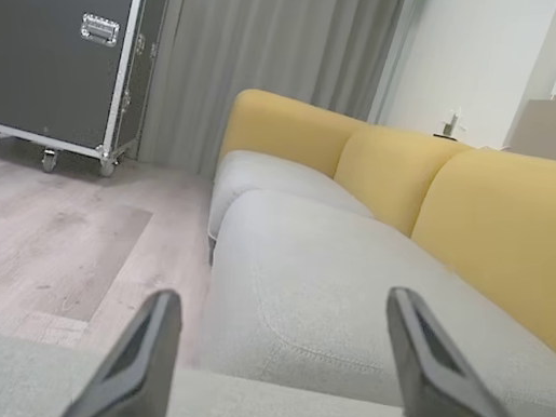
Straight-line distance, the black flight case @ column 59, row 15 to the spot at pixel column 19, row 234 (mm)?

About 1195 mm.

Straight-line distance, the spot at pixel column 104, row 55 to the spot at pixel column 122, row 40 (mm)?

About 107 mm.

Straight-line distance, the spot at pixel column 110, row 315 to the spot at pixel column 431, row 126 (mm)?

About 1891 mm.

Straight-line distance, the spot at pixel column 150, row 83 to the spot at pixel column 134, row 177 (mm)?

About 781 mm.

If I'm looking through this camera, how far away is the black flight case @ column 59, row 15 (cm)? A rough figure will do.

About 238 cm.

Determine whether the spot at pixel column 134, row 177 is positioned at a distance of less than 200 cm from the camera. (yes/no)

No.

